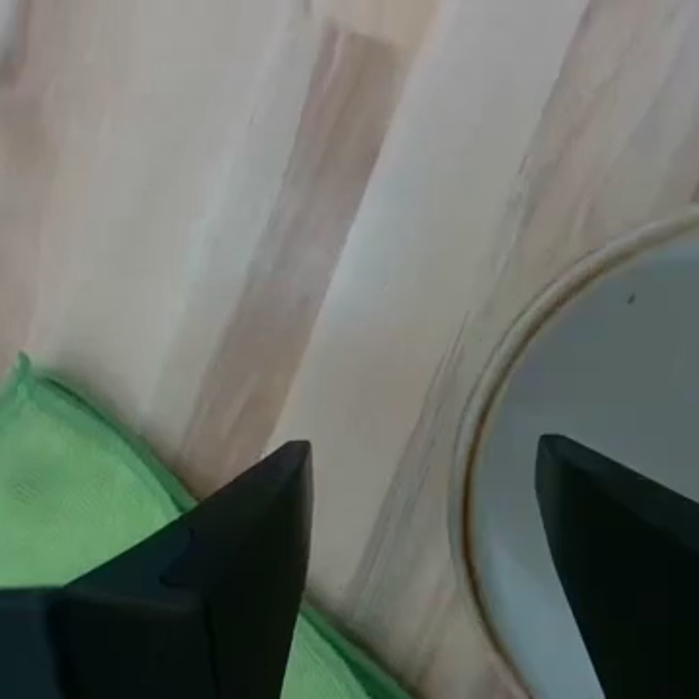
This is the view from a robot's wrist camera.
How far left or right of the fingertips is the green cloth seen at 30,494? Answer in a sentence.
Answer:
The lateral move that lines the hand up with the green cloth seen at 30,494 is 12.3 cm left.
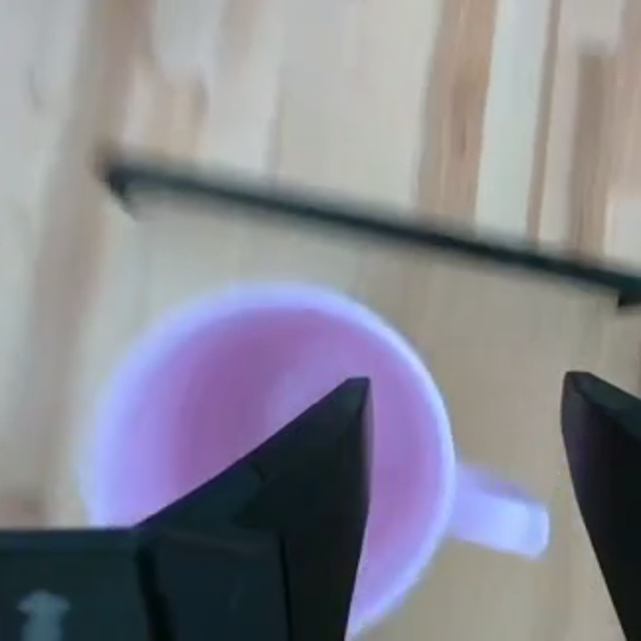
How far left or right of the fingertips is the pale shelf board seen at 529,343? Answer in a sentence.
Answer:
The lateral move that lines the hand up with the pale shelf board seen at 529,343 is 6.6 cm right.
